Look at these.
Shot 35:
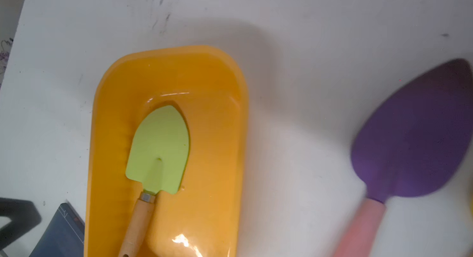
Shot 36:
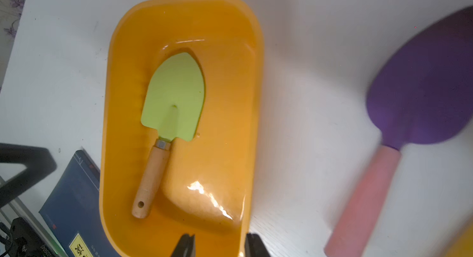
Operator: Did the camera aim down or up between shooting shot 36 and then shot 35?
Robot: up
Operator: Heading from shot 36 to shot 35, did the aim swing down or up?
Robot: up
